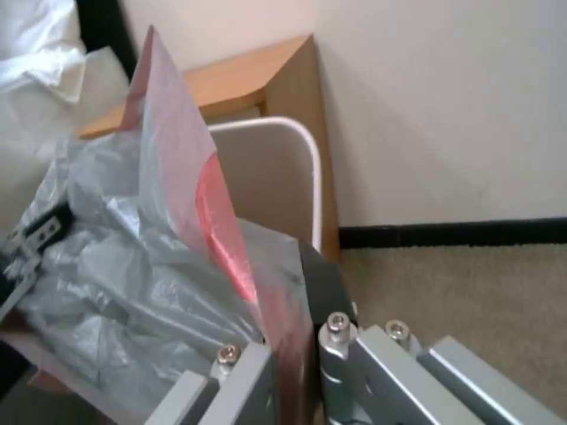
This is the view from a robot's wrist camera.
[request] Farther one, the spot at pixel (560,114) or the spot at pixel (528,249)?
[reply] The spot at pixel (528,249).
[request] i need the depth for the spot at pixel (41,138)
Use millimeters.
[reply] 536 mm.
[request] Tell me the distance between the camera and the spot at pixel (22,178). Use millimeters.
[reply] 500 mm.
[request] Give me the range from the camera to the spot at pixel (502,149). Use millimeters.
[reply] 614 mm.
